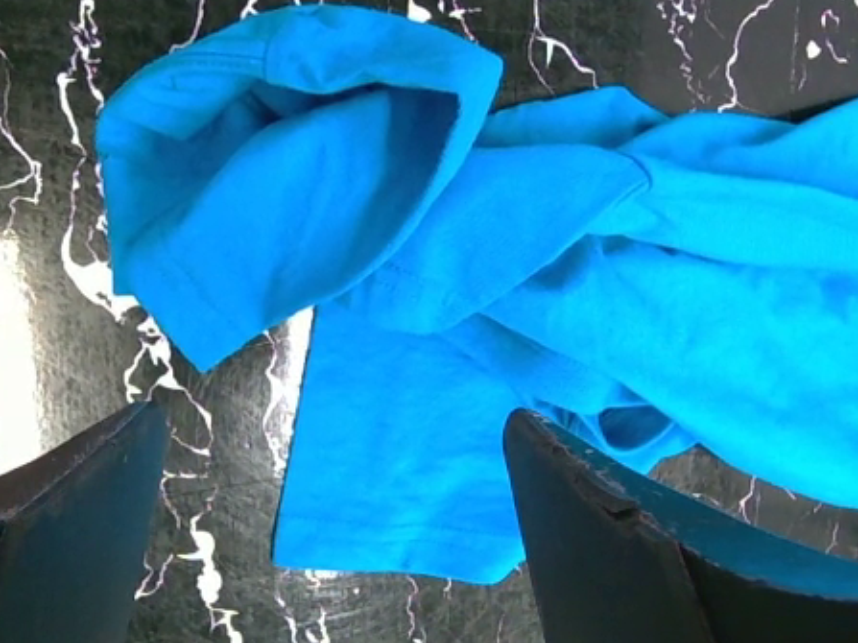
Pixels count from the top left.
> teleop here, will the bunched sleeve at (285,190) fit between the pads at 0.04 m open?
No
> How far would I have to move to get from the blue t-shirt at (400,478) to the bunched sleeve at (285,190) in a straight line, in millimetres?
Approx. 121 mm
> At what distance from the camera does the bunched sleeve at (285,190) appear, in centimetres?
Approx. 22.5 cm
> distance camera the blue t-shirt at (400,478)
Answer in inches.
Approx. 11.2 in
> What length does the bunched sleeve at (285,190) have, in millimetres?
Approx. 129 mm
